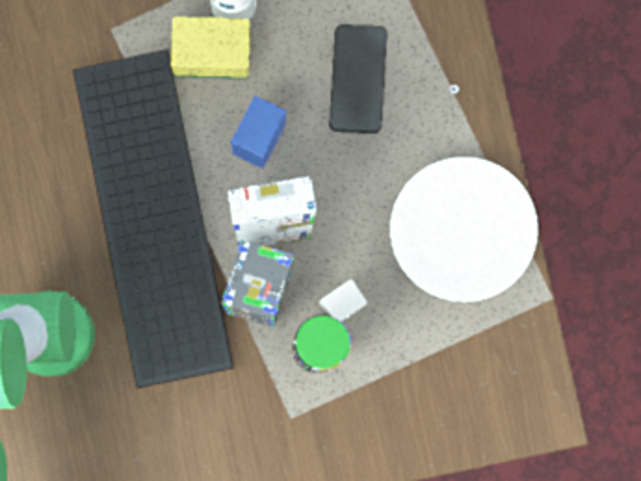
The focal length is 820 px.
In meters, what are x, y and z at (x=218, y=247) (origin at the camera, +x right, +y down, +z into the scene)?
(-0.136, 0.011, 1.097)

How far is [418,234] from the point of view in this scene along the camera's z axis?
43.70 inches

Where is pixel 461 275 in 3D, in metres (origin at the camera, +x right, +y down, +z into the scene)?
(0.182, 0.049, 1.101)

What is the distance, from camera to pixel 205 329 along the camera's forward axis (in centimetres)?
106.2

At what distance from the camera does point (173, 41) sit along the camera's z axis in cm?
110.3

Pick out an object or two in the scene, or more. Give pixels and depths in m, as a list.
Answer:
- block (259, 132): 1.068 m
- keyboard (153, 220): 1.085 m
- jar (320, 344): 0.946 m

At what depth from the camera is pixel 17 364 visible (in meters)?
0.755

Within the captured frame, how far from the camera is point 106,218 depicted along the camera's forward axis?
42.58 inches

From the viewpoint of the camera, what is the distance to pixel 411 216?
3.635ft

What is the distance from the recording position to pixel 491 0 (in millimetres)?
1954

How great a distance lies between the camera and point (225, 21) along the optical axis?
3.648 ft
